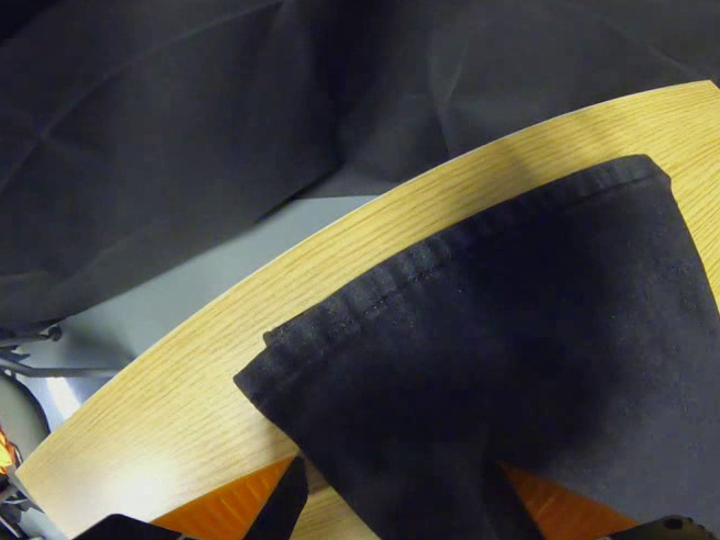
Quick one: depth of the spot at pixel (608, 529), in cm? 5.4 centimetres
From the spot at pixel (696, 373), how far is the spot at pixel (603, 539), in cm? 12.4 centimetres
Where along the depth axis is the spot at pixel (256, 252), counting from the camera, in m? 0.931 metres
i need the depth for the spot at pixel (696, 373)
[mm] 108 millimetres
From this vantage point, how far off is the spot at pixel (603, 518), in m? 0.061 metres
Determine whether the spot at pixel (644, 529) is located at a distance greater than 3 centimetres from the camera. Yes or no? yes
